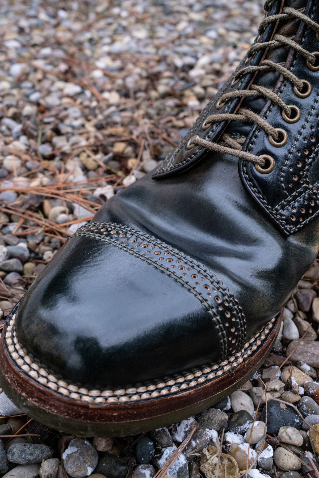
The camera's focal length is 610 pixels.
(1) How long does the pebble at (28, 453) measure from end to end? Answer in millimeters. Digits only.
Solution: 19
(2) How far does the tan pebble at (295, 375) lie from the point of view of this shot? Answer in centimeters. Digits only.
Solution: 29.4
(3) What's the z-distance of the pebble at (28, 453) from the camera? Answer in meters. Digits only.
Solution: 0.253
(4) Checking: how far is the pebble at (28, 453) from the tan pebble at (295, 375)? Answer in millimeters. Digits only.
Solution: 129
